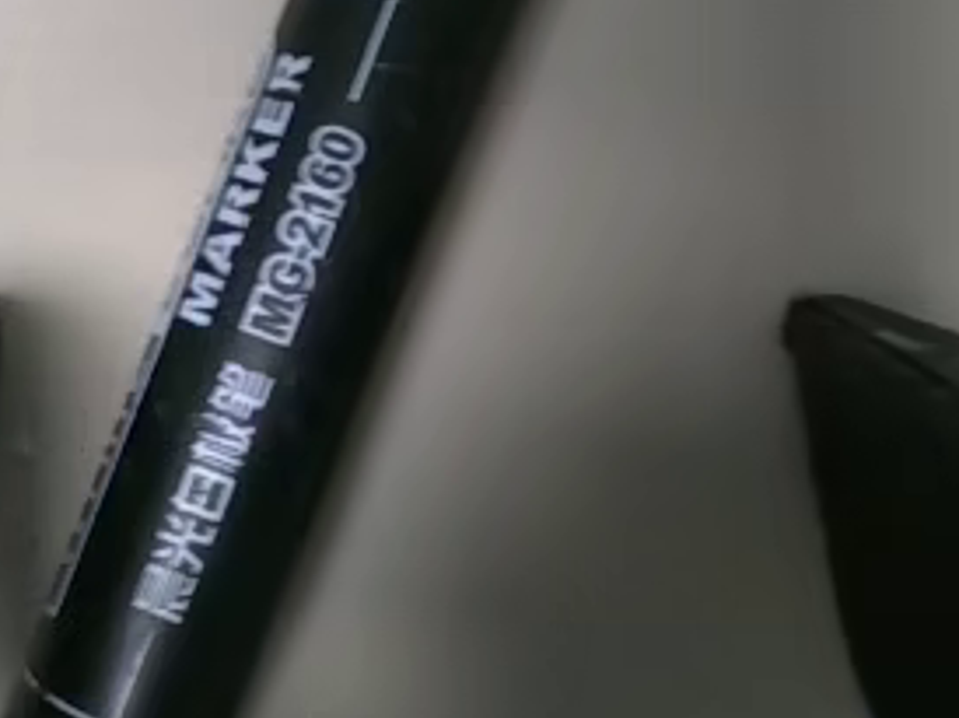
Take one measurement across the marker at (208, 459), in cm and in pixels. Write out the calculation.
True size ≈ 1.7 cm
Edges: (120, 424), (315, 502)
Apparent size = √((315 - 120)² + (502 - 424)²) = 210 px
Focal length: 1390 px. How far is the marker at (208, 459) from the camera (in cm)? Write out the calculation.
Distance = focal length · true size / apparent size = 1390 · 1.7 / 210 = 11.3 cm
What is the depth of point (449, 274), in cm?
11.9
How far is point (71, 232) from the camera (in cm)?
11.9
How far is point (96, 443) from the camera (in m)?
0.120
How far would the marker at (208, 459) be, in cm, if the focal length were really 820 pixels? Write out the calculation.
Distance = focal length · true size / apparent size = 820 · 1.7 / 210 = 6.6 cm
